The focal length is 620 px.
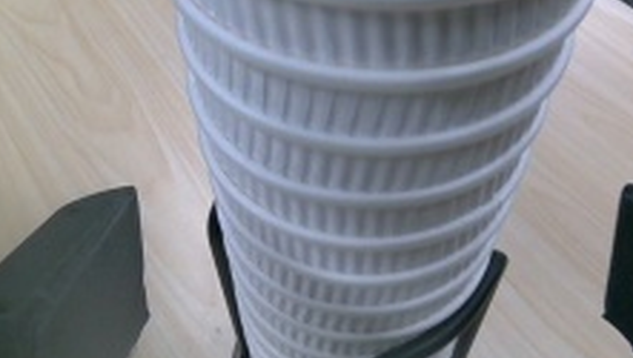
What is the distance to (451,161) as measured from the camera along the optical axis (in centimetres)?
11.0

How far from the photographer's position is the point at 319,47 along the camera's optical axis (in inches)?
3.59

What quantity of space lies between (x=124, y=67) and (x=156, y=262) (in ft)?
0.512

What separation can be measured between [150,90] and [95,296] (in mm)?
347

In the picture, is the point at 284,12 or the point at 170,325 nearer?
the point at 284,12

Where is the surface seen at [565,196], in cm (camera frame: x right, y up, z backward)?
(14.1, -1.0, -35.1)

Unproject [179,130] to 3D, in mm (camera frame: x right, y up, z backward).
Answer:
(-85, 30, -385)

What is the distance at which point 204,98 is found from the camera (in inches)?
4.78

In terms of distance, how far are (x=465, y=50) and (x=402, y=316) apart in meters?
0.081

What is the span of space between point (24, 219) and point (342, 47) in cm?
31.1

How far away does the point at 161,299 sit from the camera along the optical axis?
0.317 m

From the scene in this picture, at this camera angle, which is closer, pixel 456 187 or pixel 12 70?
pixel 456 187

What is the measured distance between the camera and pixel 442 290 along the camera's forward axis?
150 millimetres

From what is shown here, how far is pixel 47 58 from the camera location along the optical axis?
0.427 m

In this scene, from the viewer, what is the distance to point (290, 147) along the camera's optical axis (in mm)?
110

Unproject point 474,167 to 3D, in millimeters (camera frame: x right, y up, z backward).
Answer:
(29, 2, -114)

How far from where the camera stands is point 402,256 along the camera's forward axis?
131 mm

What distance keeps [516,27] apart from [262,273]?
8.8 cm

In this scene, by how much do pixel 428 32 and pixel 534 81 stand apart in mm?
27

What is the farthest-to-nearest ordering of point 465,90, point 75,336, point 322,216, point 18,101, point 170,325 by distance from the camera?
1. point 18,101
2. point 170,325
3. point 322,216
4. point 465,90
5. point 75,336

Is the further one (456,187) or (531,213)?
(531,213)

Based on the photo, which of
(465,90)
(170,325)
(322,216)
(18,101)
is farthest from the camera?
(18,101)

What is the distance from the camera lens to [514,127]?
0.110m
